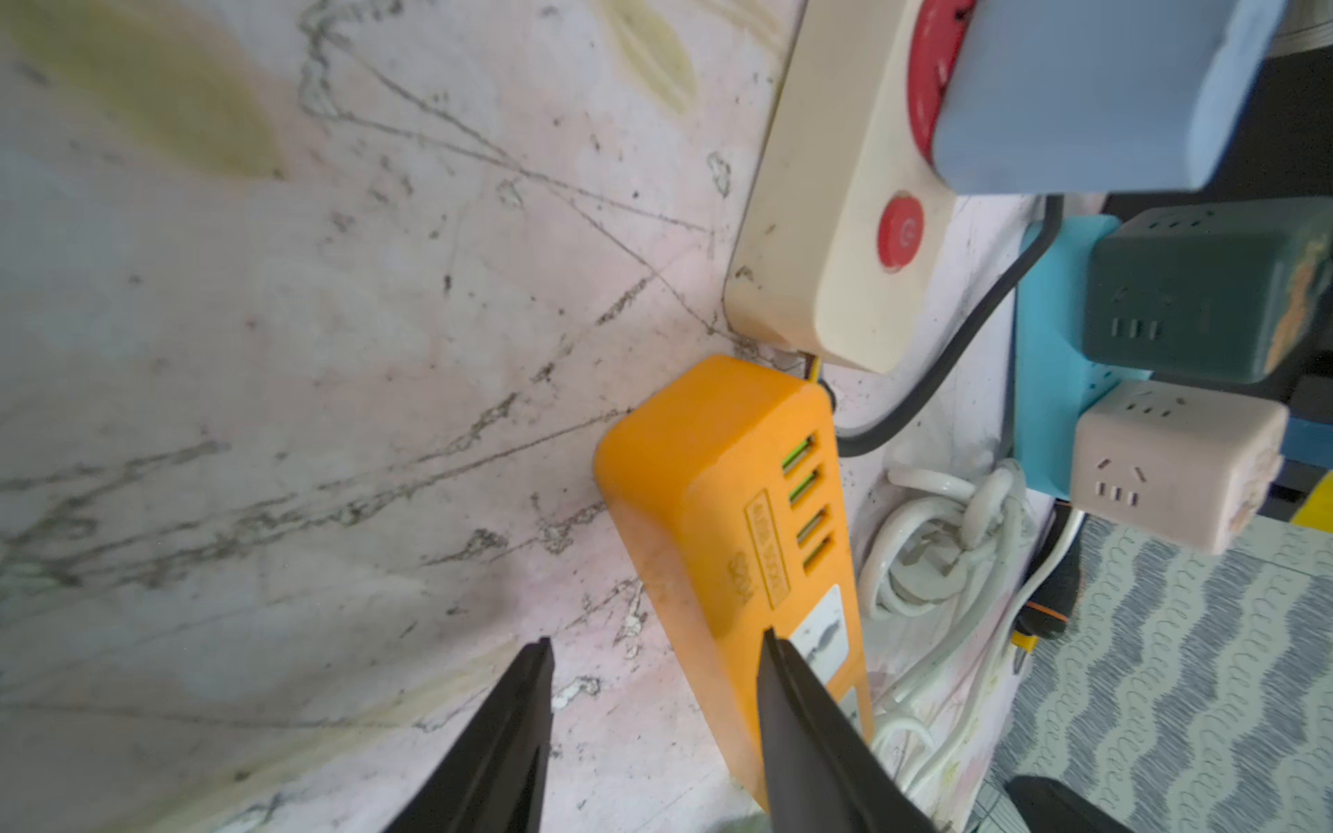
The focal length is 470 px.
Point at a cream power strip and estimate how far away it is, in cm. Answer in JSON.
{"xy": [849, 212], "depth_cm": 10.0}
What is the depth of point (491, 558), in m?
0.10
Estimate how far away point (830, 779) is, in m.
0.06
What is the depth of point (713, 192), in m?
0.11
